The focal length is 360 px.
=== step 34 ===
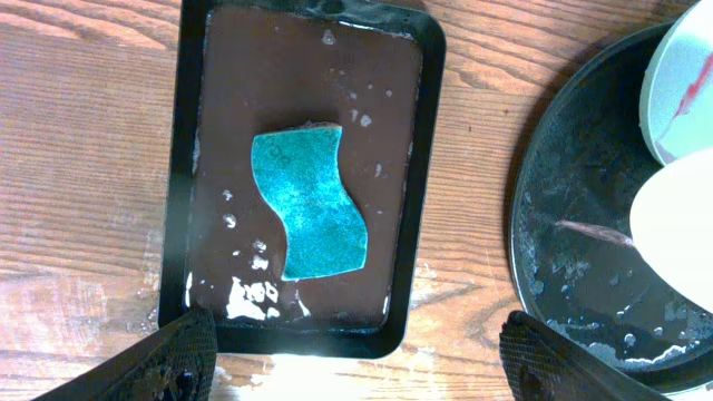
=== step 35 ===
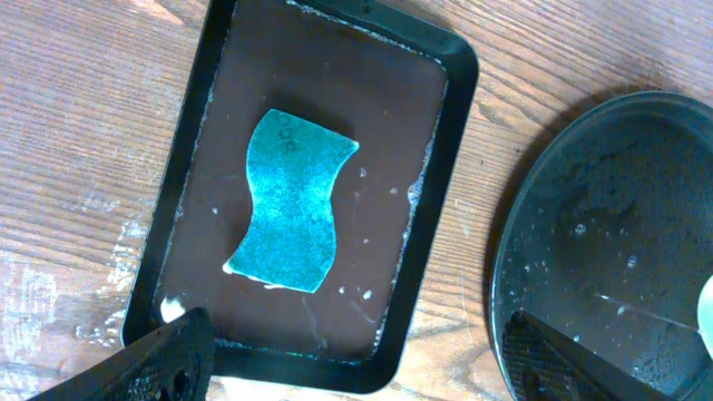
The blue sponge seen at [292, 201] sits 17 centimetres from the gripper's fingertips.
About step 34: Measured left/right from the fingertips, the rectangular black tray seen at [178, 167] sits 13 centimetres left.
